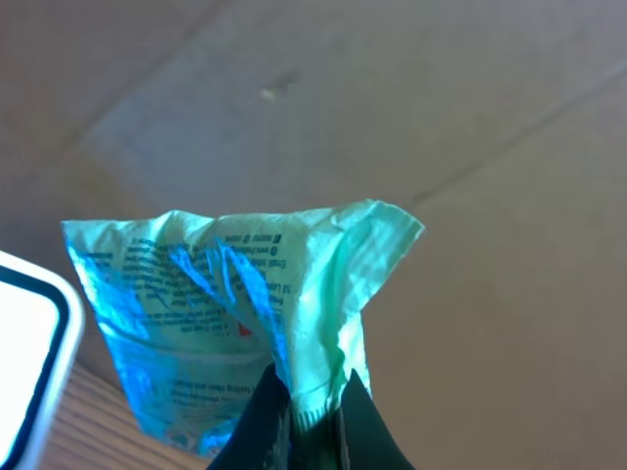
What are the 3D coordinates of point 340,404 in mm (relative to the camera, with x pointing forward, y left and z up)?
(77, -5, -31)

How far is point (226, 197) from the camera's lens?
0.829 ft

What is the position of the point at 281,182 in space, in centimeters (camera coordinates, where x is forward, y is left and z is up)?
(24.8, 1.8, 3.1)

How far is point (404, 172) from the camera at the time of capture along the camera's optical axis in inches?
9.58

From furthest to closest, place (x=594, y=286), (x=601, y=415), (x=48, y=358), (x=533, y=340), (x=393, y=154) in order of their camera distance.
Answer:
(x=601, y=415) > (x=533, y=340) > (x=594, y=286) > (x=393, y=154) > (x=48, y=358)

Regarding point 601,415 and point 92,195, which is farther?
point 601,415

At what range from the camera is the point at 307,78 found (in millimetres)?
221

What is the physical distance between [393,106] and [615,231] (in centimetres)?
16.1

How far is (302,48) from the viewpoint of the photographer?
0.21 meters

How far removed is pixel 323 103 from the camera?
0.23m

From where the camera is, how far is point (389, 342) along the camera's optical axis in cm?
29.9

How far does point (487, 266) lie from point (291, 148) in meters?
0.15

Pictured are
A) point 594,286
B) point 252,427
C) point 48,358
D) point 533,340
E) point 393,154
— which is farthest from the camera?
point 533,340

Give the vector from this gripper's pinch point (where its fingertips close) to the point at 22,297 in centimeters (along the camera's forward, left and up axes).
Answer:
(9.7, 13.3, 0.7)

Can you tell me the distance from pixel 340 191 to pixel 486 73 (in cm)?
10.0

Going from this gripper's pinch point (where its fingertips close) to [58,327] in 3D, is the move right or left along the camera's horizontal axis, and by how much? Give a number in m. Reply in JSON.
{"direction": "left", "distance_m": 0.122}

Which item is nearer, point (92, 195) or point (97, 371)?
point (92, 195)

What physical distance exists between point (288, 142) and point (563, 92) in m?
0.15

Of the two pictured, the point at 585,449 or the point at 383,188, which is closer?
the point at 383,188

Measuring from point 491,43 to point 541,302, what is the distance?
0.17m

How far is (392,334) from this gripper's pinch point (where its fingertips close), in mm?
211

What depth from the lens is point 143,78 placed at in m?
0.22

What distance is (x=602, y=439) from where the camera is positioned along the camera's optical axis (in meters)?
0.34

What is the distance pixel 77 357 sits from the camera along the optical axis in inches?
11.21

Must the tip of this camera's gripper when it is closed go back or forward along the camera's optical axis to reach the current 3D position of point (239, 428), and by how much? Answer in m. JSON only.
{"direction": "back", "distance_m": 0.029}

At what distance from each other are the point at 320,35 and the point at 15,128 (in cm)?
17.6

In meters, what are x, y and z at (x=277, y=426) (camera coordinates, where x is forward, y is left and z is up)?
(0.068, 0.006, -0.031)
